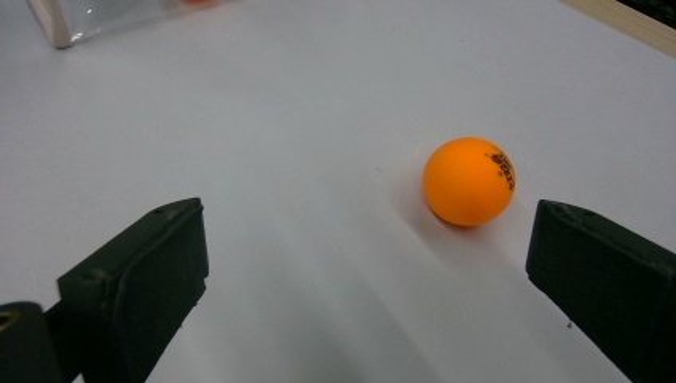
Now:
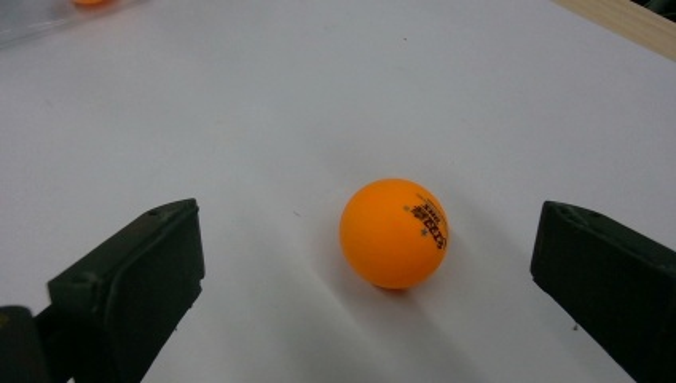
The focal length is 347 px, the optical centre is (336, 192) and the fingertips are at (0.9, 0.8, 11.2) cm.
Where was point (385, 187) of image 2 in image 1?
[463, 143]
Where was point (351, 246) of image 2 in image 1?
[434, 188]
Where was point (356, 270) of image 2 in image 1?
[435, 209]
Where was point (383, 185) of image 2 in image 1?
[461, 142]
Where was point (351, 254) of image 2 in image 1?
[433, 195]
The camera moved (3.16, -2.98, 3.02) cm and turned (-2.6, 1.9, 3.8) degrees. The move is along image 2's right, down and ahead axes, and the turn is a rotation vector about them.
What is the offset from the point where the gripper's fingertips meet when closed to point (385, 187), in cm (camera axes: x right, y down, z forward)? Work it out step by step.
Match in image 1: (463, 143)
Lens distortion: small
With the camera's turn undone = (463, 143) rotated by (2.6, -1.9, -3.8) degrees = (447, 120)
Disparity in y = 120 - 187 = -67 px
Pixels from centre = 120 - 192 = -72 px
Depth = (focal length * move down - pixels from centre * move ahead) / disparity = (347 * (-2.98) - (-72) * 3.02) / (-67) = (-1034.06 - (-217.44)) / (-67) = -816.62 / (-67) = 12.2 cm
Right of the camera = (x - centre x) * depth / focal length = (385 - 336) * 12.2 / 347 = 1.7 cm
Down from the camera = (y - centre y) * depth / focal length = (187 - 192) * 12.2 / 347 = -0.2 cm
From the fingertips = (right, down, depth) - fingertips = (1.7, -0.2, 12.2) - (0.9, 0.8, 11.2) = (0.8, -1.0, 1.0) cm
Would closing now pinch that exact spot? maybe
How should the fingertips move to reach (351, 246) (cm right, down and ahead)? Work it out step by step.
Match in image 1: (434, 188)
Lens distortion: small
With the camera's turn undone = (434, 188) rotated by (2.6, -1.9, -3.8) degrees = (421, 166)
Disparity in y = 166 - 246 = -80 px
Pixels from centre = 166 - 192 = -26 px
Depth = (focal length * move down - pixels from centre * move ahead) / disparity = (347 * (-2.98) - (-26) * 3.02) / (-80) = (-1034.06 - (-78.52)) / (-80) = -955.54 / (-80) = 11.9 cm
Right of the camera = (x - centre x) * depth / focal length = (351 - 336) * 11.9 / 347 = 0.5 cm
Down from the camera = (y - centre y) * depth / focal length = (246 - 192) * 11.9 / 347 = 1.9 cm
From the fingertips = (right, down, depth) - fingertips = (0.5, 1.9, 11.9) - (0.9, 0.8, 11.2) = (-0.4, 1.1, 0.7) cm
Would closing now pinch that exact spot? maybe
